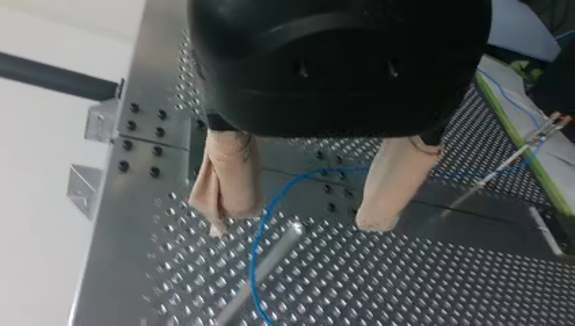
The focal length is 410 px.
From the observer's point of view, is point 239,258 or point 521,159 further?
point 521,159

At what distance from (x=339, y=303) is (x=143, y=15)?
48.0 centimetres

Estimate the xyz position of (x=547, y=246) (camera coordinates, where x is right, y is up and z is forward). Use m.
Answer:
(0.423, -0.117, 0.686)

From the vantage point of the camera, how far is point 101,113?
46.9cm

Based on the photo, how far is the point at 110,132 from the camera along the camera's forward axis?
48.2cm

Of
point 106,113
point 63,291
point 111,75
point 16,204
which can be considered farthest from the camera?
point 111,75

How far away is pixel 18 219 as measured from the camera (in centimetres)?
39.0

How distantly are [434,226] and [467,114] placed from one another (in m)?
0.411

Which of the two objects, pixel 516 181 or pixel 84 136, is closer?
pixel 84 136

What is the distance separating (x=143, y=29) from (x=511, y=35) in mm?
1220

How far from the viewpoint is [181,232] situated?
39.3 centimetres

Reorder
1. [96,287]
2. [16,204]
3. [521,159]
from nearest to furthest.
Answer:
[96,287] < [16,204] < [521,159]

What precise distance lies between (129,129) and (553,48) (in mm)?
1487

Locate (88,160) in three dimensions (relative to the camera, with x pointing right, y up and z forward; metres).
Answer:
(-0.232, 0.017, 0.473)

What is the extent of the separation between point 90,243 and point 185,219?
8.7 centimetres

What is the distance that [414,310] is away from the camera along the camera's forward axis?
462 mm

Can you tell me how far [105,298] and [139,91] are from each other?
259mm

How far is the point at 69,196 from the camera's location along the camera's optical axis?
43.1 centimetres

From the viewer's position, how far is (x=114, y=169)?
1.332 feet

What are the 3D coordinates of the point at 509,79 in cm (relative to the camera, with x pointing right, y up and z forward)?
(64.6, 28.7, 123.3)

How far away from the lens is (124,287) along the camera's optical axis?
13.26 inches

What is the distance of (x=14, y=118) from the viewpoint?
0.459 m

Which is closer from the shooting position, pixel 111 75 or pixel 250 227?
pixel 250 227
